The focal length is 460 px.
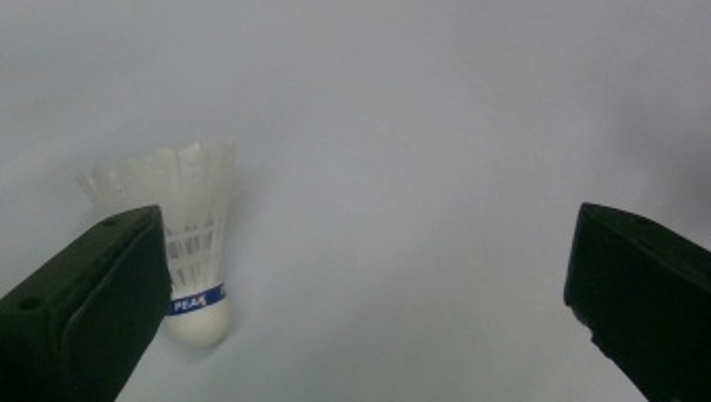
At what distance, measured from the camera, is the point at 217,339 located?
185mm

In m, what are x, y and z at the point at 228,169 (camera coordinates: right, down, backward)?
(-0.052, -0.013, -0.183)

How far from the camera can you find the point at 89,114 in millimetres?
209

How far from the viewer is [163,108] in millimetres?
222

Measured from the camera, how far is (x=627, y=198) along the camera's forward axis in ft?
1.008

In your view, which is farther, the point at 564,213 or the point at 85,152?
the point at 564,213

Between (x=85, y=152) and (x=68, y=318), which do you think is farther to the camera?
(x=85, y=152)

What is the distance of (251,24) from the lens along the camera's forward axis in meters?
0.255

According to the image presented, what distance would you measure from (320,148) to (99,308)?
0.185 meters

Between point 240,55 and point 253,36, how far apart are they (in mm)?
15

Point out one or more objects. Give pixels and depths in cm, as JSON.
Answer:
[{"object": "white feathered shuttlecock", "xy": [188, 251], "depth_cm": 17.0}]

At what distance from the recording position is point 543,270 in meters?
0.268

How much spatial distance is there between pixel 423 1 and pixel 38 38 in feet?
0.749

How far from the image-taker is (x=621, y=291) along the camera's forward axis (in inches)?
3.01

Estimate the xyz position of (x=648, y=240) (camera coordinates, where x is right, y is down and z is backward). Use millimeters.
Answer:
(45, 6, -74)

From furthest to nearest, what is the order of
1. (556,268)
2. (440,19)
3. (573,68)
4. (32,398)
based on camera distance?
1. (573,68)
2. (440,19)
3. (556,268)
4. (32,398)

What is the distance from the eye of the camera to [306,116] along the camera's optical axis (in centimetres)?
24.8

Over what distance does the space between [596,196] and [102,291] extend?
30.1 centimetres
